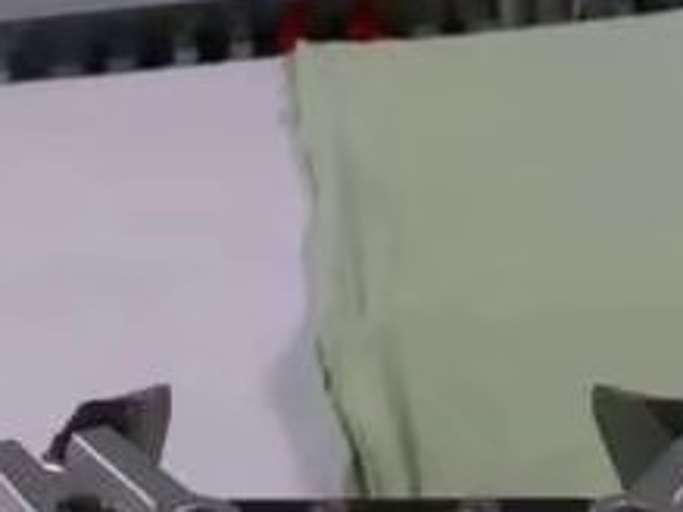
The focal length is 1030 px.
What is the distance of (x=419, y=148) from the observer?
45.9 centimetres

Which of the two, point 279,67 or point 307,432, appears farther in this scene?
point 279,67

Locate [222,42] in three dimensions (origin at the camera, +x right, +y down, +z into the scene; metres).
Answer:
(-0.150, -0.271, 1.285)

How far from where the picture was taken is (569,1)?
3.403ft

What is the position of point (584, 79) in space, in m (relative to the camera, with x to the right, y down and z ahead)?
(0.122, -0.089, 0.511)

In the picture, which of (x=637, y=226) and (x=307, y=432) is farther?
(x=637, y=226)

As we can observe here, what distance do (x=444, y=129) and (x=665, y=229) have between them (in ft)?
0.409

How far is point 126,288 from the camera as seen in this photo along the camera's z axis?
1.248 ft

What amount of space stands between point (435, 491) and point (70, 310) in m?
0.157

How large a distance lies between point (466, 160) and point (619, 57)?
0.138 meters

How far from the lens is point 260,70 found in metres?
0.563

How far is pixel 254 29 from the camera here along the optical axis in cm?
128.4

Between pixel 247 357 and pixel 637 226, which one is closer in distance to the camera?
pixel 247 357

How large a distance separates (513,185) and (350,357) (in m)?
0.132

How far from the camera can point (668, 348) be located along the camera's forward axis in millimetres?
324

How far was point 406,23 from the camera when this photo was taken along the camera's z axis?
4.257 ft

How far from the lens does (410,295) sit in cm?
35.9

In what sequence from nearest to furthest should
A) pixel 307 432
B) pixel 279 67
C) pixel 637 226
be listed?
pixel 307 432 < pixel 637 226 < pixel 279 67

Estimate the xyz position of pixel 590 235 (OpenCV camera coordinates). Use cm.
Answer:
(9.3, -0.8, 38.6)

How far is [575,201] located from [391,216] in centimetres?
7.3

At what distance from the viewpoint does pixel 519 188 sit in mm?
421

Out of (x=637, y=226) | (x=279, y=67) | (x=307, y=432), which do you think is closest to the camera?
(x=307, y=432)

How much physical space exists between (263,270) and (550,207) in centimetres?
11.6
